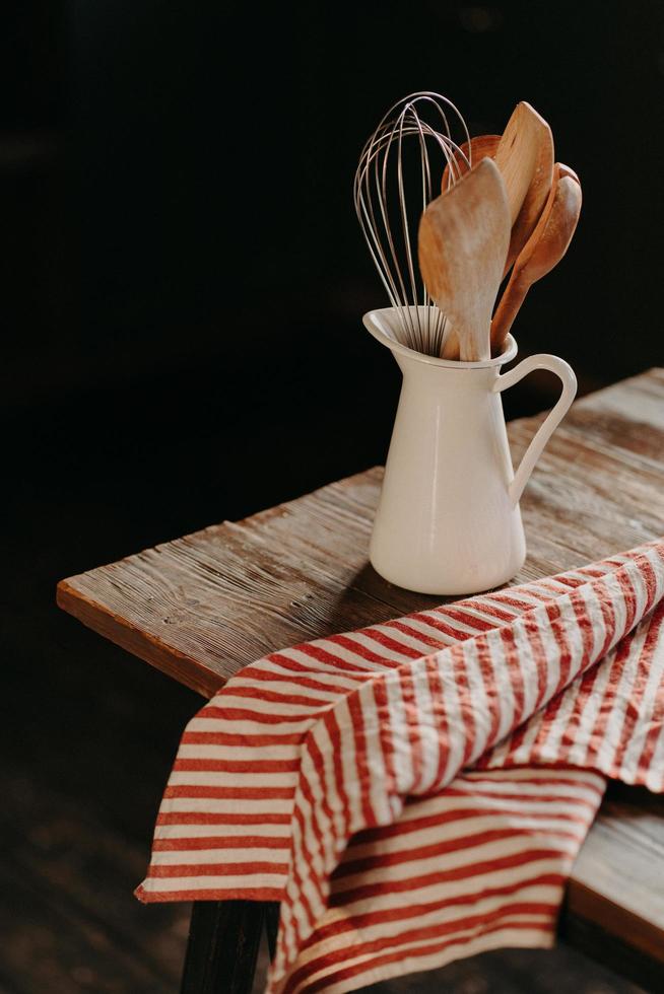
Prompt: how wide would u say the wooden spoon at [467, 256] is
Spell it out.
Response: six centimetres

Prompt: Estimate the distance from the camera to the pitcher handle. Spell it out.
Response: one hundred thirty-nine centimetres

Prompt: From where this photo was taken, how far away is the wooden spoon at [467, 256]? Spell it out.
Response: one hundred twenty-five centimetres

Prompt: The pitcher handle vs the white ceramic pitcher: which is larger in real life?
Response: the white ceramic pitcher

